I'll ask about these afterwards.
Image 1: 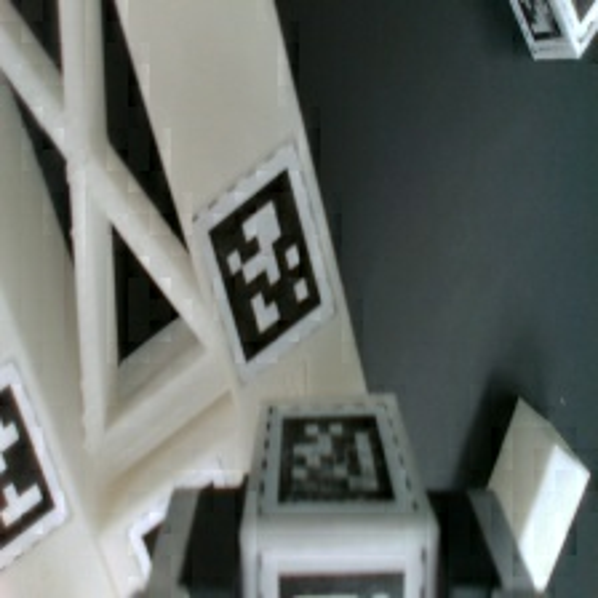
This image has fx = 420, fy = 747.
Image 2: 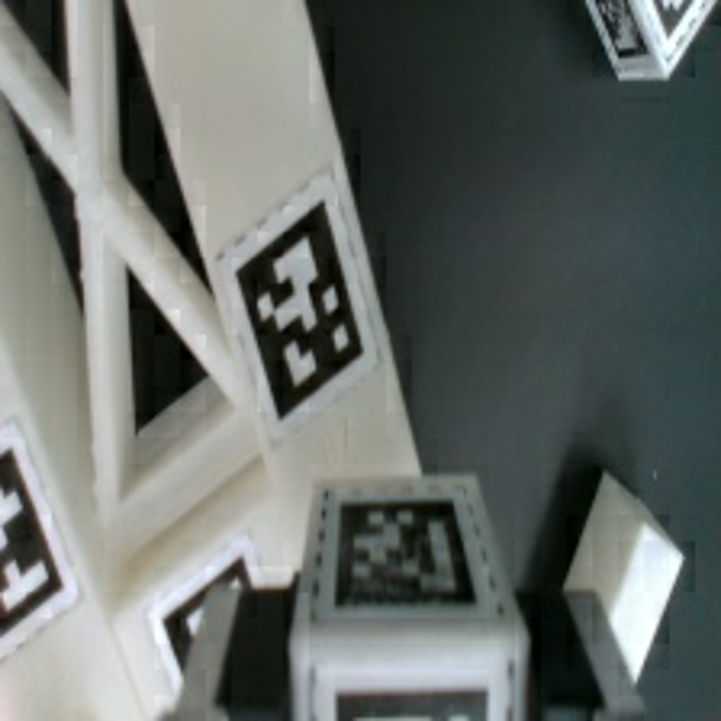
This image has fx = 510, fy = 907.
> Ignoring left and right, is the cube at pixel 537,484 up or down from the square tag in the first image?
Down.
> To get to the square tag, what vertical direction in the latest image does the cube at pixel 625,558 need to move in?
Up.
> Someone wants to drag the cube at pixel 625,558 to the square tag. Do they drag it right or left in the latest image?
Left.
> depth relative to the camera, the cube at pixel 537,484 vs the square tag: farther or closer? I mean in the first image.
Farther.
